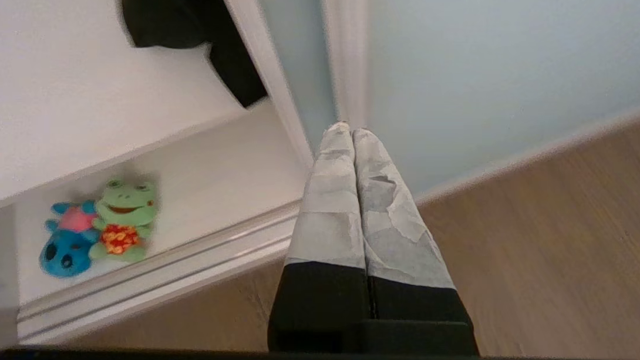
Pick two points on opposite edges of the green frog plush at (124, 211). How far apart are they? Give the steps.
True size ~ 17.2 cm
Opposite edges: (119, 259), (128, 185)
Size in pixels = sqrt((128 - 119)**2 + (259 - 185)**2) = 75 px
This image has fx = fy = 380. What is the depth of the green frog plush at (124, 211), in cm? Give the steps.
Distance = focal length * true size / size in pixels = 380 * 17.2 / 75 = 87.1 cm
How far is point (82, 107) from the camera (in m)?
0.49
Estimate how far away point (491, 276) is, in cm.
92.0
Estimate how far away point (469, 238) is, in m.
0.96
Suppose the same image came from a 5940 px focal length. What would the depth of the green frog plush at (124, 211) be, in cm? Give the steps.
Distance = focal length * true size / size in pixels = 5940 * 17.2 / 75 = 1362.2 cm
